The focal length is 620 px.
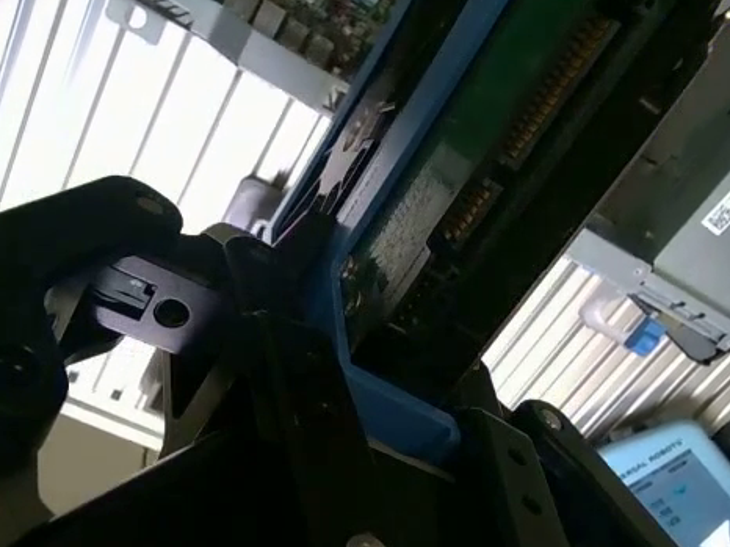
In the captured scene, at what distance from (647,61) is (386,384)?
6.9 cm

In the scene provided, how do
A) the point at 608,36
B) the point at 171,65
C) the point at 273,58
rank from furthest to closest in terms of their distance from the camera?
the point at 171,65, the point at 273,58, the point at 608,36

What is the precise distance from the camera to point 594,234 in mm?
305

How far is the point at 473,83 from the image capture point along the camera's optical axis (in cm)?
12.1

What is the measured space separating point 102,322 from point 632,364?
0.52 m

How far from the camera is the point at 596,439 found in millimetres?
581

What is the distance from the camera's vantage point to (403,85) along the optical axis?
0.16 metres

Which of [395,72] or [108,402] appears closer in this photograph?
[395,72]

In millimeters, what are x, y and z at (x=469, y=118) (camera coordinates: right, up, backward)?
(19, 29, -119)

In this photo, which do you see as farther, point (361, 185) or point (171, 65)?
point (171, 65)

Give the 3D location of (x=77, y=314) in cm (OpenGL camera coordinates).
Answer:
(-4.9, -0.7, -10.3)

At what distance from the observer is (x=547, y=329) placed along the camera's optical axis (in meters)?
0.53

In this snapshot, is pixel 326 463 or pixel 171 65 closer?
pixel 326 463

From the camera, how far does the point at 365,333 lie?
4.65 inches

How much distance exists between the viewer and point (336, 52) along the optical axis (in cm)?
40.0

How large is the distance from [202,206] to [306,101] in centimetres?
21.7

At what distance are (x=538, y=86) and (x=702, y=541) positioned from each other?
2.158 ft

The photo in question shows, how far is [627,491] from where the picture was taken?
0.11 metres

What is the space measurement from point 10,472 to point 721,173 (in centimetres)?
32.7

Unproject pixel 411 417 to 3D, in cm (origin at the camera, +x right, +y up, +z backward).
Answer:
(0.8, -2.5, -10.7)

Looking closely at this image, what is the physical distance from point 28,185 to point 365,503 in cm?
46.1

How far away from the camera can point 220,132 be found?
439 mm

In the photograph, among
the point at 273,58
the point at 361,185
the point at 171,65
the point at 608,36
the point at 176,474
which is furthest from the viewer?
the point at 171,65
